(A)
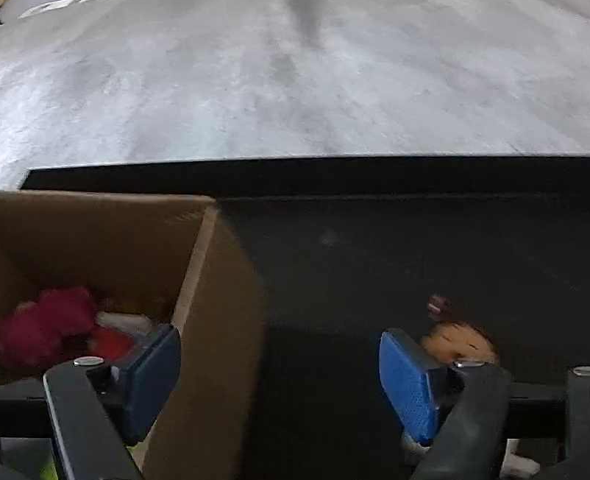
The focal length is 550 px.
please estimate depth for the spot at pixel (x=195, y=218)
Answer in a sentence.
That's 23.5 cm.
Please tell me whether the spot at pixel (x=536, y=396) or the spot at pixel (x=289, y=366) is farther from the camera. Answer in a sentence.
The spot at pixel (x=289, y=366) sits farther back.
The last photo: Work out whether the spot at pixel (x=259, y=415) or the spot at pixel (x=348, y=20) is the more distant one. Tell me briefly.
The spot at pixel (x=348, y=20), I'd say.
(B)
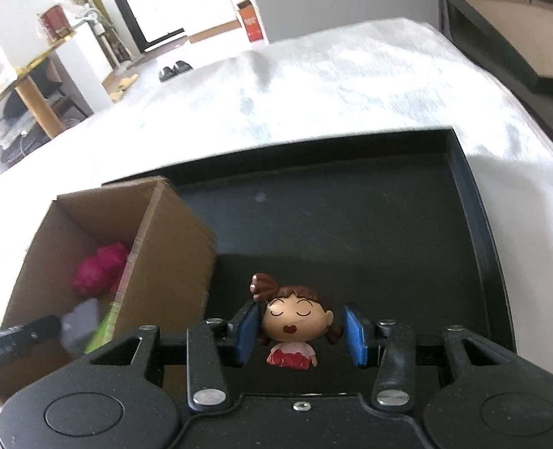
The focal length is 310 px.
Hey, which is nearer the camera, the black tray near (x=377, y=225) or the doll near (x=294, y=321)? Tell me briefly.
Looks like the doll.
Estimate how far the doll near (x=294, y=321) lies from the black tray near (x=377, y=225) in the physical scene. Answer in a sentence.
It's about 15.5 cm.
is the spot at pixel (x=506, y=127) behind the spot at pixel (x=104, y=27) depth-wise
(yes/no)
No.
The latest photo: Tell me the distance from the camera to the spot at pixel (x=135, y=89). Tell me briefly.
Maybe 211.3 cm.
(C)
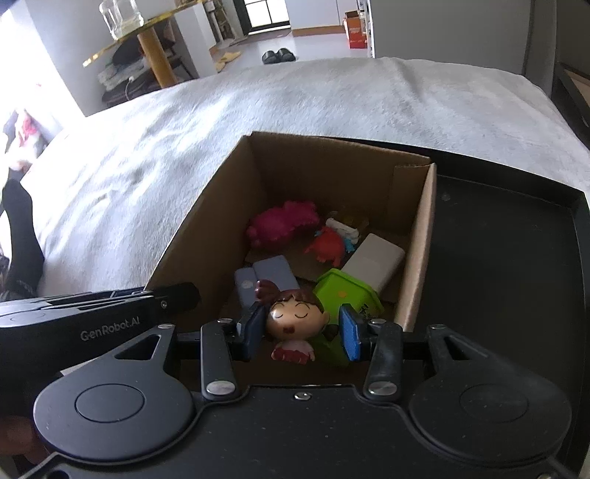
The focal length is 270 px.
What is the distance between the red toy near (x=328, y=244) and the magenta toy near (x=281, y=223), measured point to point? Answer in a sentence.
That's roughly 4.4 cm.
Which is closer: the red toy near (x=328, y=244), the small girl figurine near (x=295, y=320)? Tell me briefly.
Should be the small girl figurine.
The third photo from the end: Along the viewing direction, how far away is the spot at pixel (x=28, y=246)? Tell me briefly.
Around 28.1 cm.
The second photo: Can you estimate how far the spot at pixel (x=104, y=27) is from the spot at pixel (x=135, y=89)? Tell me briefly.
121.2 cm or so.
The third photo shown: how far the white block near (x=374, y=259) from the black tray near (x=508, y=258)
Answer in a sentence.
It comes to 14.7 cm.
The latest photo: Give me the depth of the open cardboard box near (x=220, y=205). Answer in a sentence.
It's roughly 21.1 cm from the lens.
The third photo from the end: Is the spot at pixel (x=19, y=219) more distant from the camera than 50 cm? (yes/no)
No.
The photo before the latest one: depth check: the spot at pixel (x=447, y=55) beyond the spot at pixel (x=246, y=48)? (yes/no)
No.
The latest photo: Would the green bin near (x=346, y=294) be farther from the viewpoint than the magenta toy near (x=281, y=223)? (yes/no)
No.
